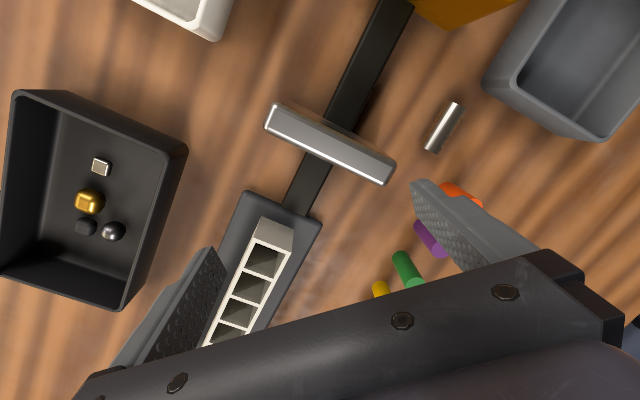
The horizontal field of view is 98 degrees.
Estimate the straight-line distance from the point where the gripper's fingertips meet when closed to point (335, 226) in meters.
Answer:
0.18

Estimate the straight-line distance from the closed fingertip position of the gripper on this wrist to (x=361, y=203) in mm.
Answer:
181

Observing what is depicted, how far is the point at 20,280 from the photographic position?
0.955ft

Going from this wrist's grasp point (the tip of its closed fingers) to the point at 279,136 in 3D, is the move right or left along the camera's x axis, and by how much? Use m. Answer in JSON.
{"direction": "left", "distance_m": 0.027}

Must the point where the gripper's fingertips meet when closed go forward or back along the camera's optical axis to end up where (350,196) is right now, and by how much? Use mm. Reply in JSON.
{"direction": "forward", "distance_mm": 169}

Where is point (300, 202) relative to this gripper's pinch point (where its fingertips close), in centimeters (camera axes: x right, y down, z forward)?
(-1.7, -1.4, 15.0)

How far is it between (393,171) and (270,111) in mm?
105

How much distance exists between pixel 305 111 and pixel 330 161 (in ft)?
0.18

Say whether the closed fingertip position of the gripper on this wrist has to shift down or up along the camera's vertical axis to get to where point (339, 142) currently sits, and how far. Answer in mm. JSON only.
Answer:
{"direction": "up", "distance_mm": 60}

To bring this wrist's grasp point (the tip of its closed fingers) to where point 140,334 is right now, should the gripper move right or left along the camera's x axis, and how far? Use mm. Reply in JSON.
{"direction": "left", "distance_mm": 62}

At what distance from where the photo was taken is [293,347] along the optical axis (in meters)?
0.06

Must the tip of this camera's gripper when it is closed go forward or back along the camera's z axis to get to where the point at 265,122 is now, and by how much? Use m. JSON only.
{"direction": "forward", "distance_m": 0.051}

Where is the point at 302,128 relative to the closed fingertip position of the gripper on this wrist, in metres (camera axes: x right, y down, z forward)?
(-0.009, -0.069, 0.052)

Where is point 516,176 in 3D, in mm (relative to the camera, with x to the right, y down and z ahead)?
(226, -27, 323)

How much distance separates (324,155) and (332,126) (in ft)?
0.10

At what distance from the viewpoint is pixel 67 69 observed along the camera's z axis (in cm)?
26.7

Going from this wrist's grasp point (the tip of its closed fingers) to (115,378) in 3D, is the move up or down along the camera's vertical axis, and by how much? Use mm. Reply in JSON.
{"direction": "down", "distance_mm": 27}

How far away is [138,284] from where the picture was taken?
32.4 cm

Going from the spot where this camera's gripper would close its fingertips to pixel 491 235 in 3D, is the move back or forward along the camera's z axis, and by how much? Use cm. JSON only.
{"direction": "back", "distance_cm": 6.6}

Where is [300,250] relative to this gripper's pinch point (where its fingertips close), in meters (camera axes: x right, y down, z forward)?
(-0.019, 0.043, 0.178)
